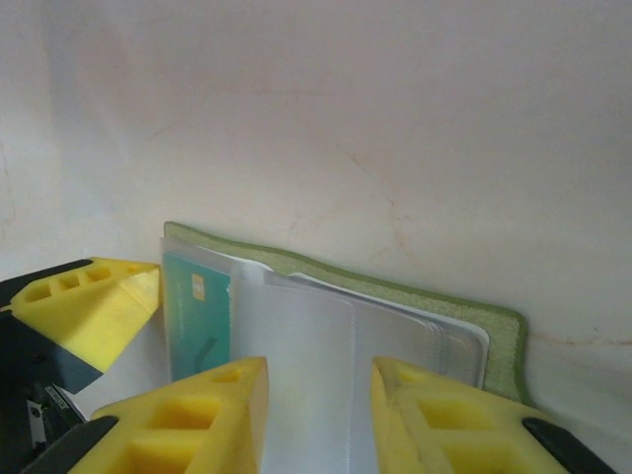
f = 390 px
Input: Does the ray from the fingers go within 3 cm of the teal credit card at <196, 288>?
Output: no
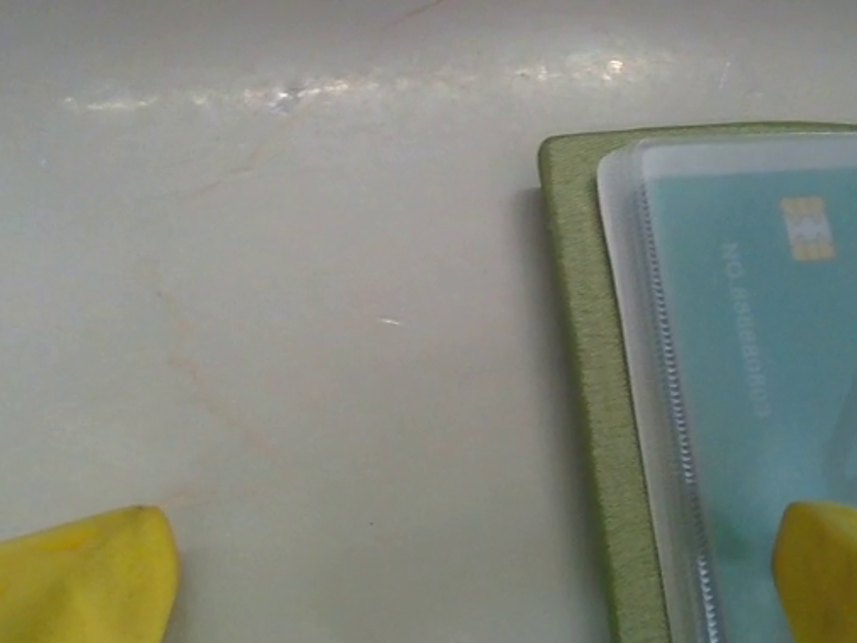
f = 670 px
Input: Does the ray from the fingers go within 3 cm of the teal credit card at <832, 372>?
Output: no
